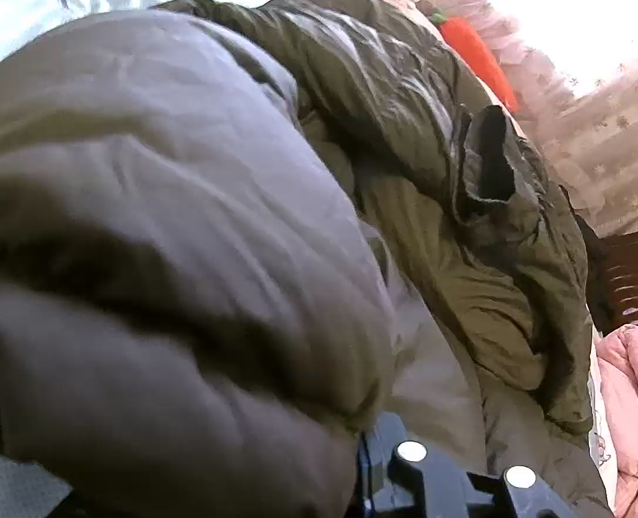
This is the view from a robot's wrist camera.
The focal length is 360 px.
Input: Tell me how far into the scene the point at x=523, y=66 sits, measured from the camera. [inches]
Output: approx. 48.0 inches
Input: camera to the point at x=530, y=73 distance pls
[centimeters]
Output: approx. 122.5 centimeters
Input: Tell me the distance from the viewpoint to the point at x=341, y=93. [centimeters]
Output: approx. 21.2 centimeters
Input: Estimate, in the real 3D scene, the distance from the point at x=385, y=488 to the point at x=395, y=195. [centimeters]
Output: approx. 19.3 centimeters
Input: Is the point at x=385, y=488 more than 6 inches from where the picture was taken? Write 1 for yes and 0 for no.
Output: 0
